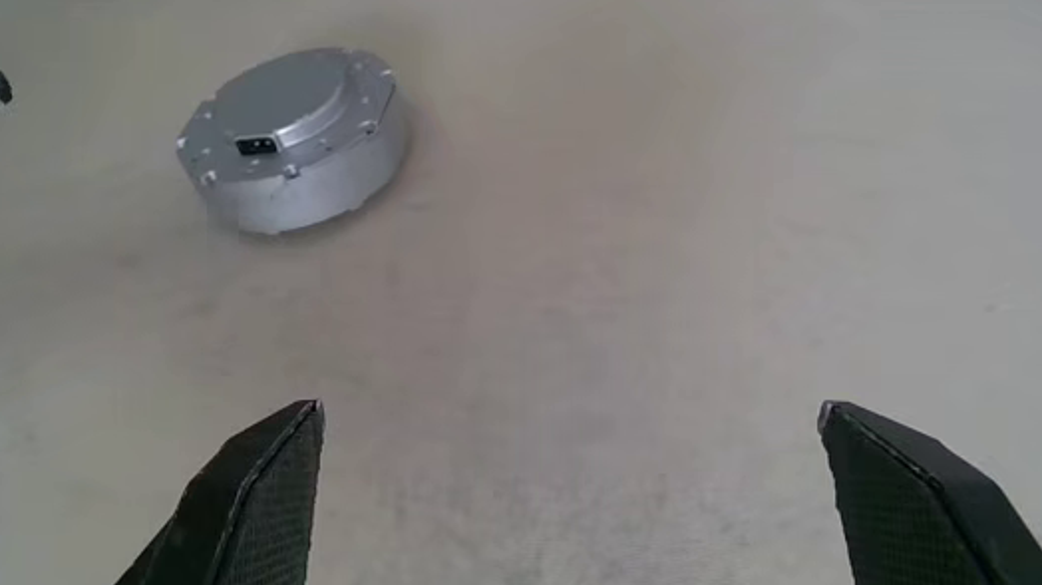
Which way sideways should the motor housing at (285,142) move so that it sits halfway across the photo horizontally?
right

Picture the camera frozen in place: which way must the lid at (307,100) move to reach the horizontal centre of the image?
right

Does the lid at (307,100) measure wider than 200 mm?
No.

